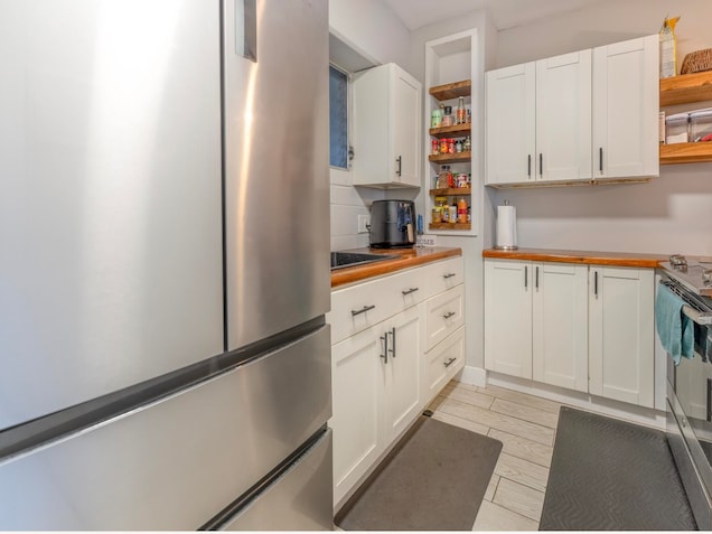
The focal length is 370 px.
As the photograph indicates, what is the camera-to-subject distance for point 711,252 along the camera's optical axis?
6.93 ft

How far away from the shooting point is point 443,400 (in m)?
2.30

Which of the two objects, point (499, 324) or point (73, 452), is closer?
point (73, 452)

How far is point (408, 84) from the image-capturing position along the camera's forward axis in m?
2.39

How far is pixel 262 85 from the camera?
78 centimetres

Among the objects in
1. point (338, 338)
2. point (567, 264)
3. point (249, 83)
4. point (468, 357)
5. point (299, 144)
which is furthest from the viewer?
point (468, 357)

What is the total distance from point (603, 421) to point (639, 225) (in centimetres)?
121

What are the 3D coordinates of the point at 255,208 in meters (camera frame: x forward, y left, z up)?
(0.77, 0.21, 0.12)

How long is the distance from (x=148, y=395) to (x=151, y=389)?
11 millimetres

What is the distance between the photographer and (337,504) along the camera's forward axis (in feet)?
4.35

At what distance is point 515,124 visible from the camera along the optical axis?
2.34 metres

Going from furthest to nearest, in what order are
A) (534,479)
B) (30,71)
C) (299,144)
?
(534,479) → (299,144) → (30,71)

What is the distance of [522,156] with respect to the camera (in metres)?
2.32

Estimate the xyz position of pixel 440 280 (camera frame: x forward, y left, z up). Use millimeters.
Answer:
(2115, -488, -77)

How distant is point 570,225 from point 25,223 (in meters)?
2.78

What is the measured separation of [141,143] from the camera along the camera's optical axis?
57cm

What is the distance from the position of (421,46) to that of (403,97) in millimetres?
587

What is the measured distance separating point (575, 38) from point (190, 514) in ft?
10.4

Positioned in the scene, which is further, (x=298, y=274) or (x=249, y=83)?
(x=298, y=274)

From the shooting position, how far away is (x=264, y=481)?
0.84m

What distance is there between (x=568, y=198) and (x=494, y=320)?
0.98m

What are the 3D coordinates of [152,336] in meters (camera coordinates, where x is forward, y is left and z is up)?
(0.60, 0.33, -0.11)
